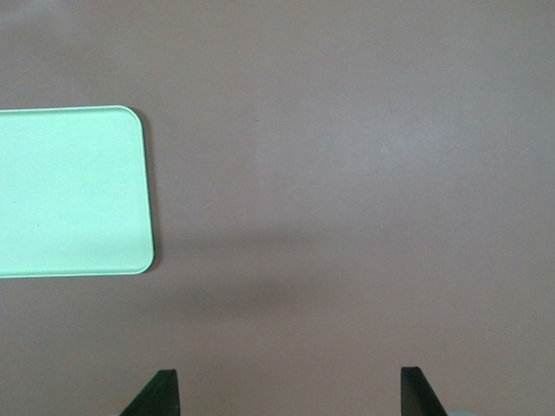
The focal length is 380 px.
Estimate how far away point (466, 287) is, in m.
0.61
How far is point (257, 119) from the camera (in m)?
0.58
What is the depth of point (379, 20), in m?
0.55
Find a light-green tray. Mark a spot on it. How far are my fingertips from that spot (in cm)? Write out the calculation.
Where the fingertips would meet: at (290, 373), depth ≈ 16.4 cm
Light-green tray: at (74, 204), depth ≈ 60.7 cm
Forward = object depth − fingertip depth = 60.7 − 16.4 = 44.3 cm
Right of the fingertips ≈ -37.8 cm
Down from the fingertips ≈ -11.1 cm
Total distance = √(forward² + right² + down²) = √(44.3² + (-37.8)² + (-11.1)²) = 59.3 cm
